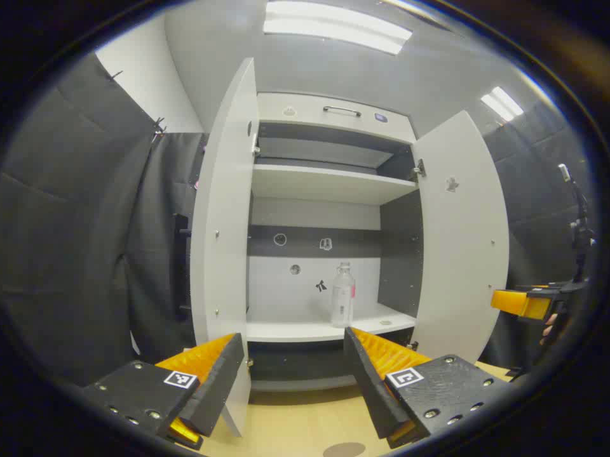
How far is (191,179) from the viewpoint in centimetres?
30.0

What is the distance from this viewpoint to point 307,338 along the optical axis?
0.969ft

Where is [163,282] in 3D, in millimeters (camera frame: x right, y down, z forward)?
(-230, 100, 264)

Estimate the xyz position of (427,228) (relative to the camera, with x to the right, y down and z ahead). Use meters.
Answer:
(0.221, -0.002, 0.319)

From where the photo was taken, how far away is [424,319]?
0.932 ft

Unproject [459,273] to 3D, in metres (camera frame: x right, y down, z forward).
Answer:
(0.236, 0.075, 0.236)

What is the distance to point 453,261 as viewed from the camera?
251 millimetres

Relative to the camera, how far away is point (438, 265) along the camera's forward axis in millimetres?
281

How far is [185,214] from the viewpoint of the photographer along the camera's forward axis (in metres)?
0.292

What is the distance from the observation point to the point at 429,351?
0.236m

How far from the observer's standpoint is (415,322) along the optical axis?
11.98 inches

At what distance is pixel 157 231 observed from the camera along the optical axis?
273mm
